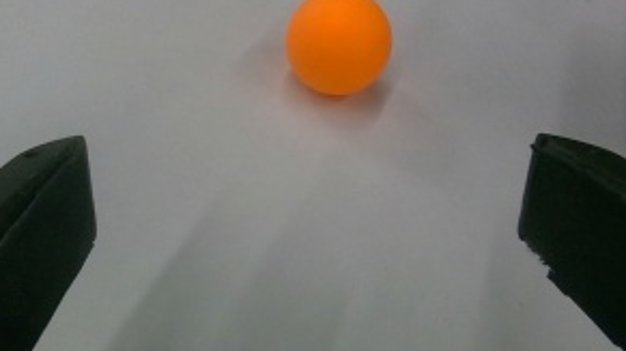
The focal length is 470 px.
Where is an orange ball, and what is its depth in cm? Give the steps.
Position in the image: (338, 33)
Edges: (301, 79), (375, 5)
Size in the image = sqrt((375 - 301)^2 + (79 - 5)^2) = 105 px
Actual size ≈ 3.8 cm
Distance = focal length * actual size / size in the image = 470 * 3.8 / 105 = 17.0 cm
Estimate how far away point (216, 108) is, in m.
0.18
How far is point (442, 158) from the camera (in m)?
0.17
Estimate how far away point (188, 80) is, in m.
0.19
